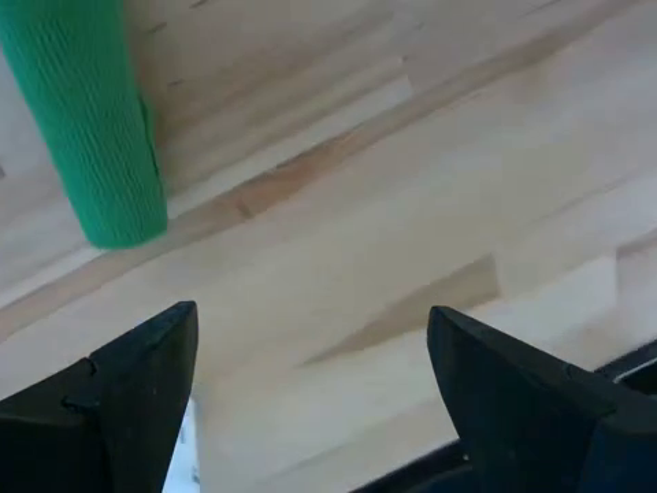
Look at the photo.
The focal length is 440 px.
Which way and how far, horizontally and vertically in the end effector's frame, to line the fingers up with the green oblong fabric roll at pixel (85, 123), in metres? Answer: 0.070 metres to the left, 0.046 metres up
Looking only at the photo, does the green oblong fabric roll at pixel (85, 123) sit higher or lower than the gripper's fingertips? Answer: higher
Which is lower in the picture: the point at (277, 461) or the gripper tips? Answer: the point at (277, 461)
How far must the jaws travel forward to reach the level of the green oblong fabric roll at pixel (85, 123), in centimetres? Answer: roughly 4.4 centimetres
